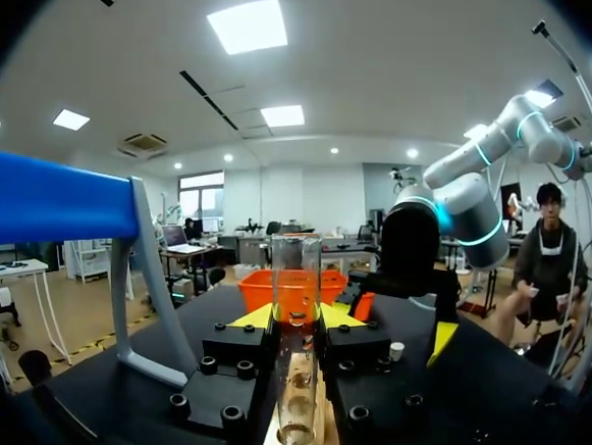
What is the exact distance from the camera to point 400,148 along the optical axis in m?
4.104

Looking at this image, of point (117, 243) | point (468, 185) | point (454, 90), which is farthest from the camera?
point (454, 90)

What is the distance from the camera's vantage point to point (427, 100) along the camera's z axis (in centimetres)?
227.8

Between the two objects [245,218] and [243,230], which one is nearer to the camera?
[243,230]

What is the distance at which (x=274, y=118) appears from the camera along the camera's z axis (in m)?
3.068

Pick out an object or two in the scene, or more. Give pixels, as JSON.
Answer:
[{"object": "clear test tube", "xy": [297, 287]}]

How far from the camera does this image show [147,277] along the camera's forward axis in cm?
19.1

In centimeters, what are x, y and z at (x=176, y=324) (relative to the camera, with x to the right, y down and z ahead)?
(-13.7, 11.6, 20.2)

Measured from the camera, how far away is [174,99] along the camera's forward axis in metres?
2.161

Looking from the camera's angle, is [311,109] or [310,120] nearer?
[311,109]

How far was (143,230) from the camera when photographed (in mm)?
196

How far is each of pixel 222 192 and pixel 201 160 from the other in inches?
45.80

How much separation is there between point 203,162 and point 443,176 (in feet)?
16.965

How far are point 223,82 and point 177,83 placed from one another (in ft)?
1.835

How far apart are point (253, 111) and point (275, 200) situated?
9.088ft

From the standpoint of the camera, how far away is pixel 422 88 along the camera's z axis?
2.023 m

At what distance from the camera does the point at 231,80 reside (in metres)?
2.032

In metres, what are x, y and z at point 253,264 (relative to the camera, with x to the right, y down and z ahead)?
(-0.794, 0.786, 3.925)
